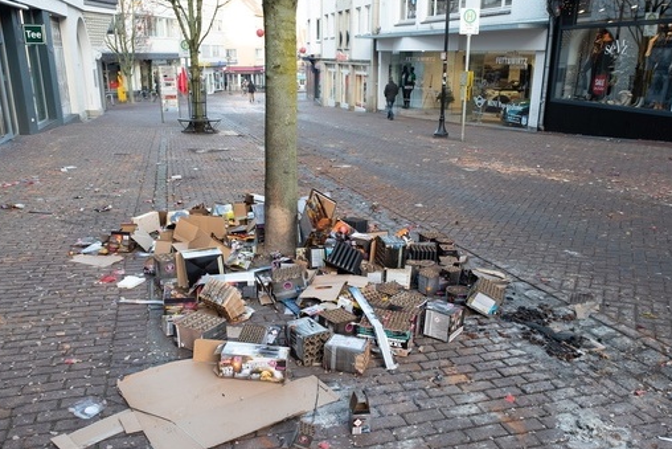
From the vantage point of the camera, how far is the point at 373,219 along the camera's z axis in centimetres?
825

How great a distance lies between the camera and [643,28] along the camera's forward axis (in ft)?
53.1

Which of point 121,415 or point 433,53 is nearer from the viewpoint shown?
point 121,415

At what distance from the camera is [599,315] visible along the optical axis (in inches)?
198

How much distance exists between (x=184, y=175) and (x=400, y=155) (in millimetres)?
5815

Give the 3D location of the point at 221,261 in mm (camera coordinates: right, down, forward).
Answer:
(-1084, 352, 5448)

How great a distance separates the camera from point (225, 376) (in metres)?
3.85

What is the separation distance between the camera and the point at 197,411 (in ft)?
11.5

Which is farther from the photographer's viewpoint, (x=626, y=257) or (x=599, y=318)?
(x=626, y=257)

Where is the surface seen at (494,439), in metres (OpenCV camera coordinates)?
(0.92, 1.25, 3.35)

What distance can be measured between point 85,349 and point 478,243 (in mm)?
4687

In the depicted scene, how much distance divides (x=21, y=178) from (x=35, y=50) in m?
12.0

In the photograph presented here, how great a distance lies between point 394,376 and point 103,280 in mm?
3293

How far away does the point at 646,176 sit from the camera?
37.6ft

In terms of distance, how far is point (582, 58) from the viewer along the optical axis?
1856 cm

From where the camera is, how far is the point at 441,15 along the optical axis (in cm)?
2596

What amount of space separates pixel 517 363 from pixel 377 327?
3.47 ft

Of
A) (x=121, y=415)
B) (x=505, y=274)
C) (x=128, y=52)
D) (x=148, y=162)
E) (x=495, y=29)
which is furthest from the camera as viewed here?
(x=128, y=52)

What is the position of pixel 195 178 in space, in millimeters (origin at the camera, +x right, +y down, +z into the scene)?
(-2789, -915, 11392)

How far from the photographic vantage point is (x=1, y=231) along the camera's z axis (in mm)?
7493

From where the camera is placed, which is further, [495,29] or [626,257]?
[495,29]

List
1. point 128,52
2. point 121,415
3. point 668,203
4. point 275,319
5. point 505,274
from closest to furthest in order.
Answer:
point 121,415 → point 275,319 → point 505,274 → point 668,203 → point 128,52

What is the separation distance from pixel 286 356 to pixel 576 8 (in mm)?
18203
